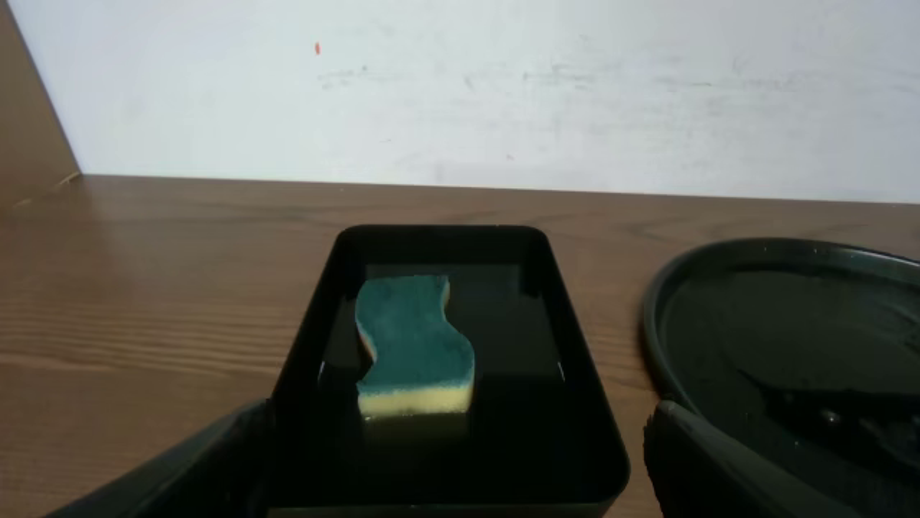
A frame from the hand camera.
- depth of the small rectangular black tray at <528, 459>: 270 mm.
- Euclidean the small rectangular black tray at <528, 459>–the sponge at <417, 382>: 79 mm.
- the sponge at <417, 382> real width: 70 mm.
